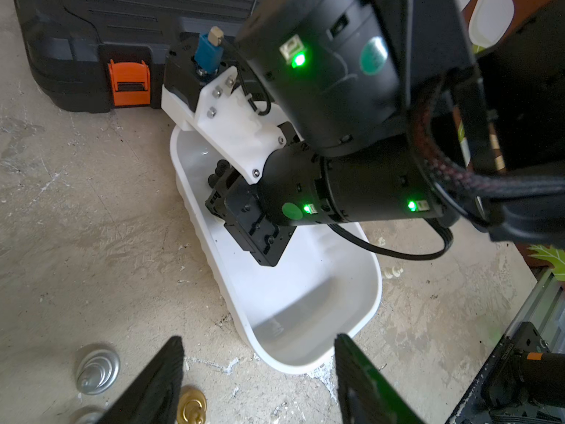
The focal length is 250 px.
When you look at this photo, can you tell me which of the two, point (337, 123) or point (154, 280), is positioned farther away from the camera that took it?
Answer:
point (154, 280)
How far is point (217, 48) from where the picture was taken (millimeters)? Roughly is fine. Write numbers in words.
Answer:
one hundred fifty-three millimetres
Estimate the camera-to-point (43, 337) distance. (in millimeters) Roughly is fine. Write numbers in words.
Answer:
one hundred seventy-seven millimetres
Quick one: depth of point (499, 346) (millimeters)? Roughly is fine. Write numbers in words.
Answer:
four hundred twenty-eight millimetres
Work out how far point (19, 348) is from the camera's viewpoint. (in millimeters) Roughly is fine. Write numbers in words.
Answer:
one hundred sixty-nine millimetres
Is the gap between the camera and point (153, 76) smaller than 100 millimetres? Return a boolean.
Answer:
false
